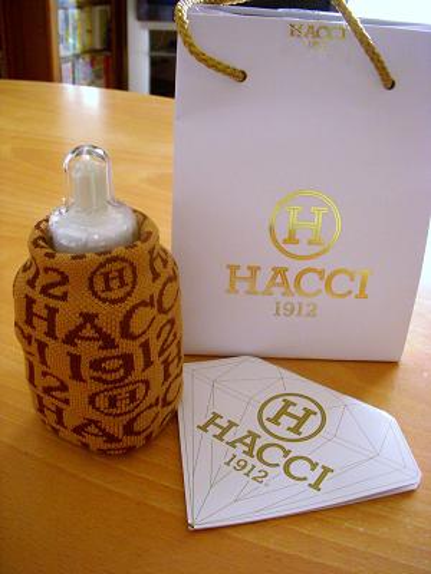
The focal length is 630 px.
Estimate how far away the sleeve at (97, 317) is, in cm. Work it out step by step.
Endpoints: (135, 210), (135, 448)
Actual size ≈ 11.0 cm
Size in pixels = 448 - 210 = 238 px
Distance = focal length · actual size / size in pixels = 630 · 11.0 / 238 = 29.1 cm
